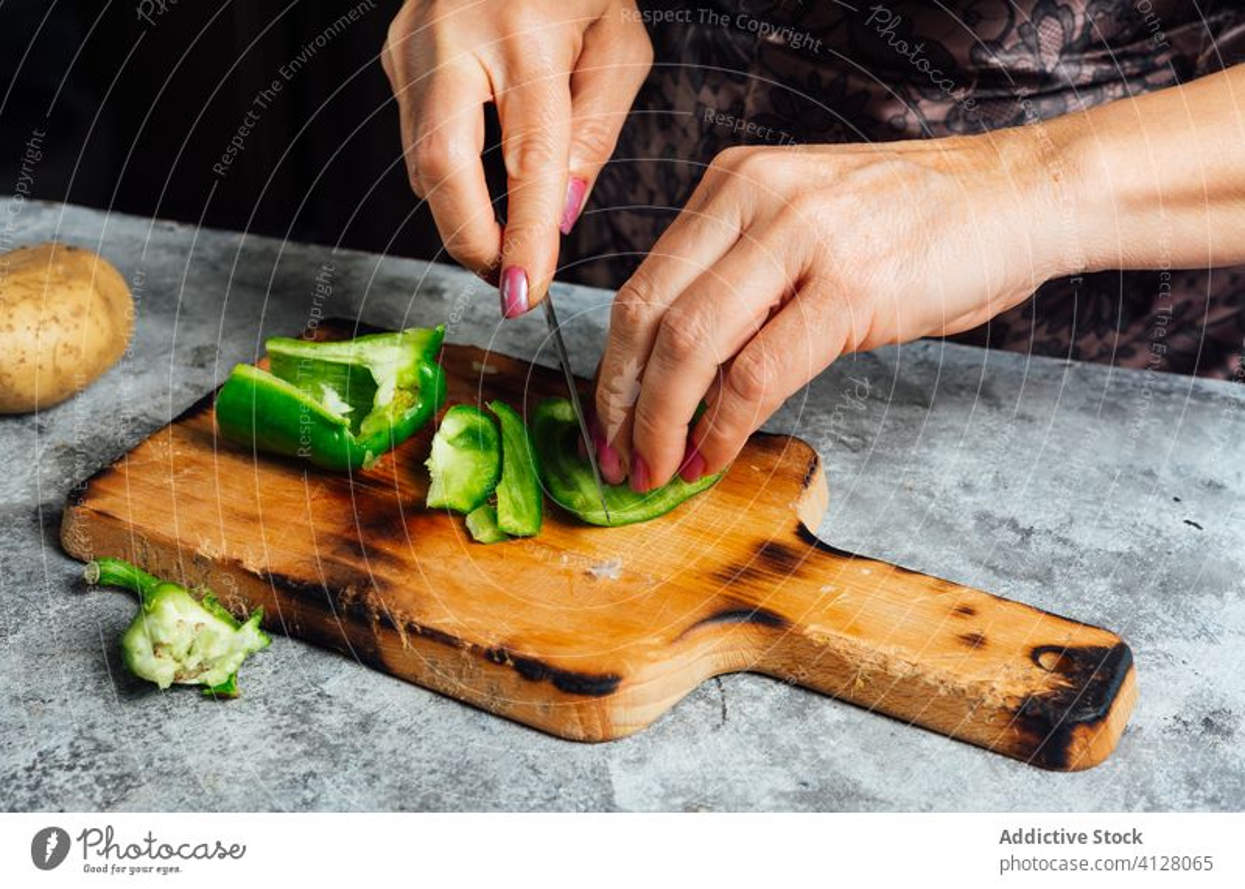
1. What depth would a depth sensor at the camera report for the knife?
66.9 cm
2. The wooden cutting board is how far from the camera?
62.3 cm
3. Which is at less depth: the pepper slice seen at (335, 397) or the cutting board handle?
the cutting board handle
